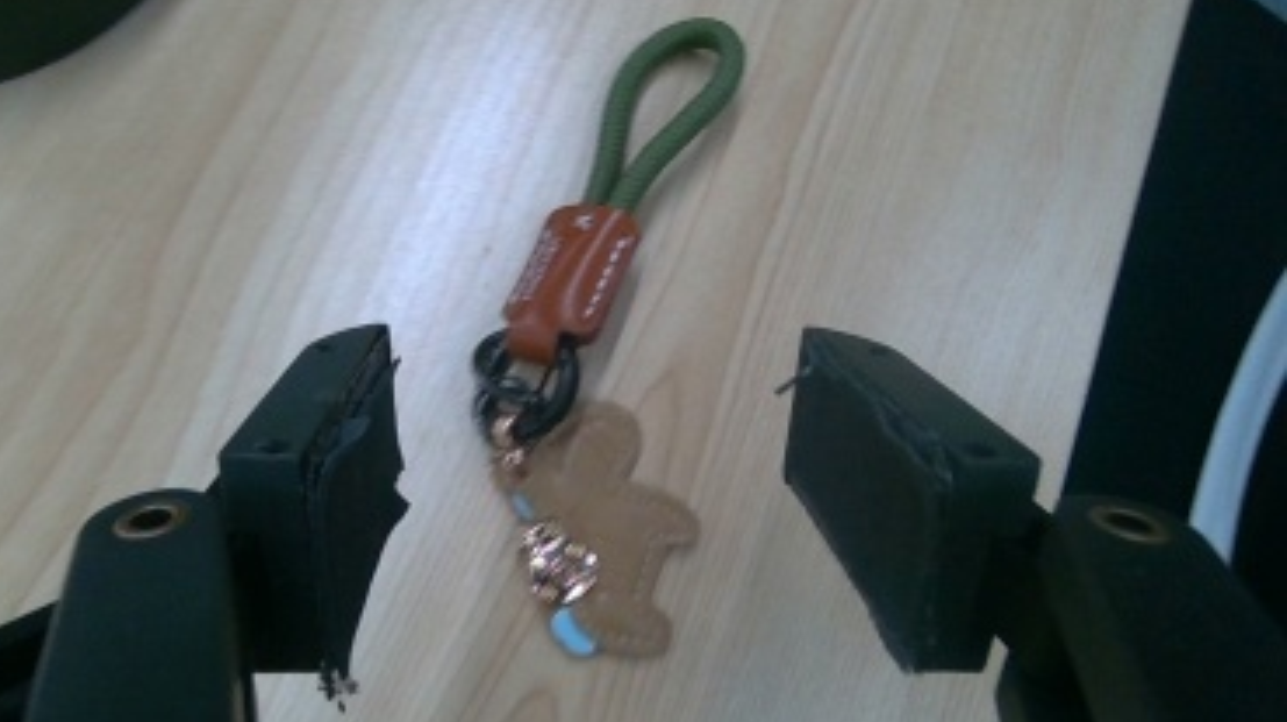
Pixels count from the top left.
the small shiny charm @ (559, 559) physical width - 2.0 centimeters.
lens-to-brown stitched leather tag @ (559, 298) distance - 17.3 centimeters.
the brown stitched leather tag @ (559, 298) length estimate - 4.0 centimeters.
